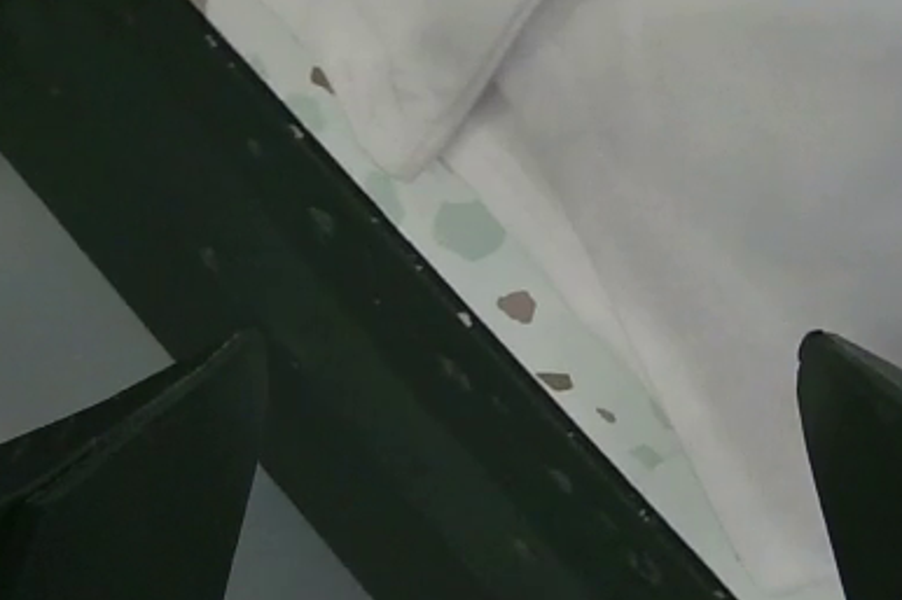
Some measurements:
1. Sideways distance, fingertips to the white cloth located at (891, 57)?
6.1 centimeters to the right
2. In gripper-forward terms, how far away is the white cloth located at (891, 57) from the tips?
around 4.3 centimeters
